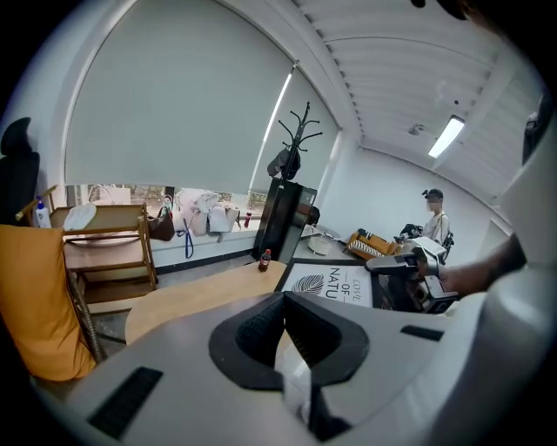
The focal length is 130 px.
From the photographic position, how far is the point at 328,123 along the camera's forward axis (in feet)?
6.334

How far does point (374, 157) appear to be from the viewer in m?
2.697

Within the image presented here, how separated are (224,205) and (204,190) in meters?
0.242

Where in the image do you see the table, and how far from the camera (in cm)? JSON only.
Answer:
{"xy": [192, 300], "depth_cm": 47.1}

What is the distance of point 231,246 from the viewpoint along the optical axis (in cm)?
138.7

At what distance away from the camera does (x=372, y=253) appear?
2421 millimetres

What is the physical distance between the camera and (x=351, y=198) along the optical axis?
3.124m

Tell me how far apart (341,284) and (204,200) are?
44.60 inches

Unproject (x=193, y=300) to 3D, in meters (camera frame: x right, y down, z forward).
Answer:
(-0.385, 0.336, 0.473)

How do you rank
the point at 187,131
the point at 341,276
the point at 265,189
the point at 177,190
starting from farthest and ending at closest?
1. the point at 265,189
2. the point at 177,190
3. the point at 187,131
4. the point at 341,276

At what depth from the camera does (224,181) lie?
1.218 meters

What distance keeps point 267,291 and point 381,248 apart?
3103 millimetres

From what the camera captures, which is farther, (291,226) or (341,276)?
(291,226)

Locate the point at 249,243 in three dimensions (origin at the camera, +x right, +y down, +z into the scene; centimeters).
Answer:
(-38.3, 22.3, 157.7)

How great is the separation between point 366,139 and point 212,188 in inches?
145.83

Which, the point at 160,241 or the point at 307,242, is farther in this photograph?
the point at 307,242

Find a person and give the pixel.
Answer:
(432, 222)

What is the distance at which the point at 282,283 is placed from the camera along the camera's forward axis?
0.275 m

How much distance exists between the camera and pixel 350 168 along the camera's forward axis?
3050mm
